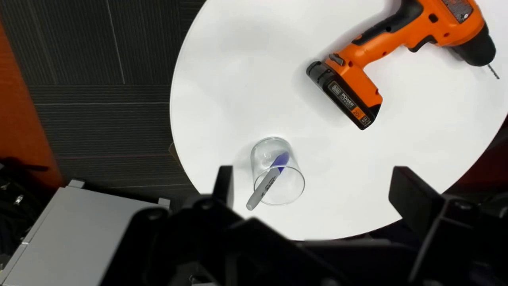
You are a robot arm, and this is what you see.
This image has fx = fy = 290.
Question: After mirroring the image top-to-bottom, is the drill on the right or left side?
Answer: right

Question: Which way must the camera pan, right or left, for the drill to leave the frame without ever passing the middle?
Answer: left

